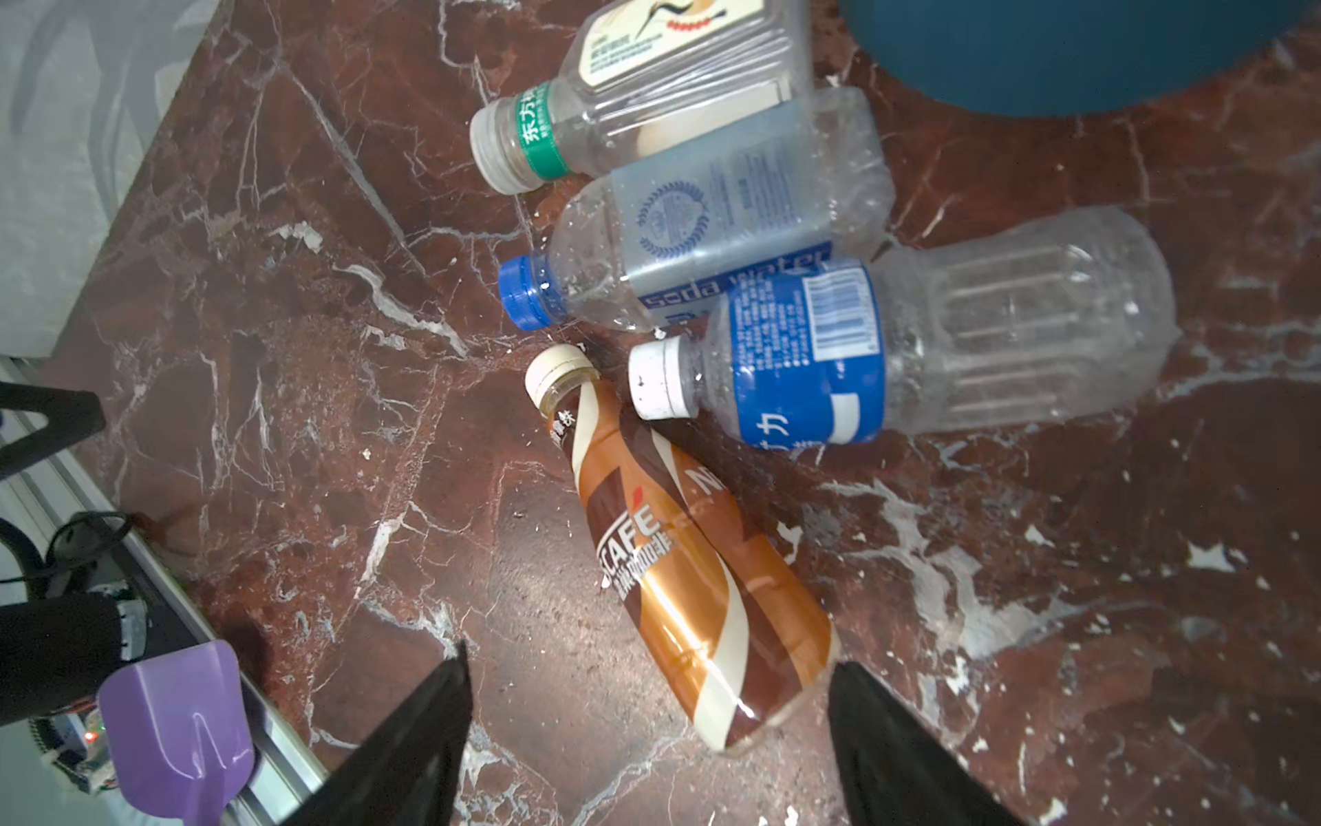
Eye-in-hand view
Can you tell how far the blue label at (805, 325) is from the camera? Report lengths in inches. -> The camera is 5.9 in from the blue label at (805, 325).
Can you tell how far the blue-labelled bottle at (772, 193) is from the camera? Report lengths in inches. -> The camera is 6.6 in from the blue-labelled bottle at (772, 193).
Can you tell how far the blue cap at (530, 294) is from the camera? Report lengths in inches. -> The camera is 8.2 in from the blue cap at (530, 294).
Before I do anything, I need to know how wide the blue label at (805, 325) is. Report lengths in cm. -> Close to 4.5 cm.
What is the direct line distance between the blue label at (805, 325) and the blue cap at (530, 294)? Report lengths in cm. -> It comes to 12.1 cm.
